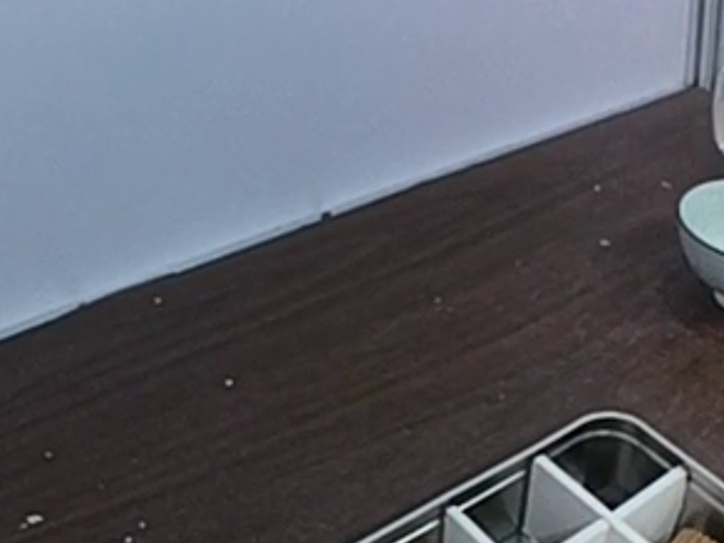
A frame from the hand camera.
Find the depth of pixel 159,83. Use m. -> 0.553 m
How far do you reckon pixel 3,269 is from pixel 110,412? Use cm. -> 15.6 cm
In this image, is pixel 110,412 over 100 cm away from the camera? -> nope
